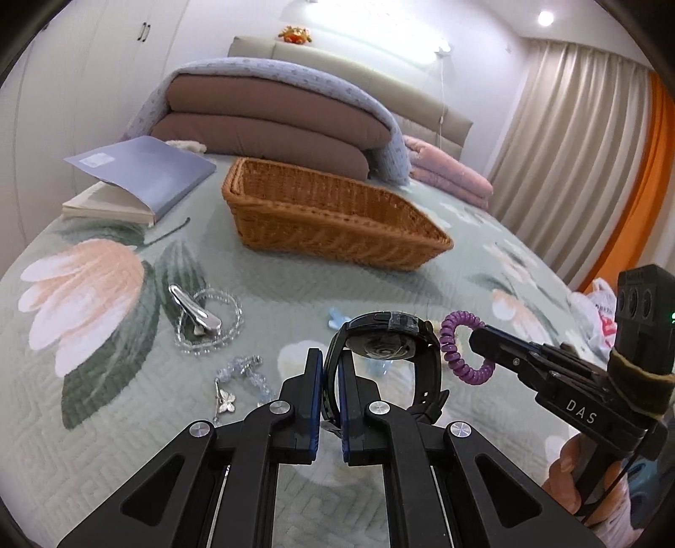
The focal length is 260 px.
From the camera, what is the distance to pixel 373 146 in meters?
0.684

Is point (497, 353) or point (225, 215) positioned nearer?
point (497, 353)

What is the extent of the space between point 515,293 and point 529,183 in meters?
1.798

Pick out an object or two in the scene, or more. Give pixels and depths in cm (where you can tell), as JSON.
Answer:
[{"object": "open blue-covered book", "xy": [134, 180], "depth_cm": 23.9}, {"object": "clear bead bracelet", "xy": [238, 312]}, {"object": "silver metal hair clip", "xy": [193, 307], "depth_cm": 17.6}, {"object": "light blue clip", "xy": [337, 316], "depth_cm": 23.3}, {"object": "round dial", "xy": [386, 337], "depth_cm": 11.9}]

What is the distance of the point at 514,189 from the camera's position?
1.682 m

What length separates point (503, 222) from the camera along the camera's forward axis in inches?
70.91

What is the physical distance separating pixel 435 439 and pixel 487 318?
1.067 feet

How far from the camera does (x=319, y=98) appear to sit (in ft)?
1.798

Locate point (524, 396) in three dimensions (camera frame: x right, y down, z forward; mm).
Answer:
(220, 123, 221)

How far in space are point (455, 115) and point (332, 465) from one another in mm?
2261

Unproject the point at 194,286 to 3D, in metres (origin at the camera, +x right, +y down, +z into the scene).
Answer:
(-0.119, -0.002, 0.203)

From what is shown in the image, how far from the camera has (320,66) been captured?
1203mm

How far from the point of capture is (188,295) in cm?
18.5

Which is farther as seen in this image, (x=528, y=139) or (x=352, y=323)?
(x=528, y=139)

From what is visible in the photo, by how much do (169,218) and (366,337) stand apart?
28.6 cm

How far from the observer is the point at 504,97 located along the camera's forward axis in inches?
60.00

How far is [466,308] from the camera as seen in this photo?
0.326m

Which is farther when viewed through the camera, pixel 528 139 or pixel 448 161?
pixel 528 139
